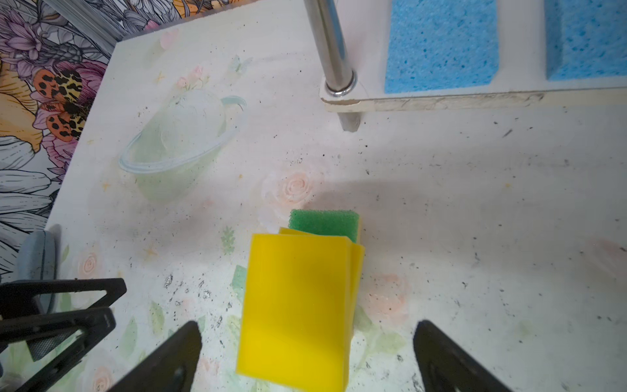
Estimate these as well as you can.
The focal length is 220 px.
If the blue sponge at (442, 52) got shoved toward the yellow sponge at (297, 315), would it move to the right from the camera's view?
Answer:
no
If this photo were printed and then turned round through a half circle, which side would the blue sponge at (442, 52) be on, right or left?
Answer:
left
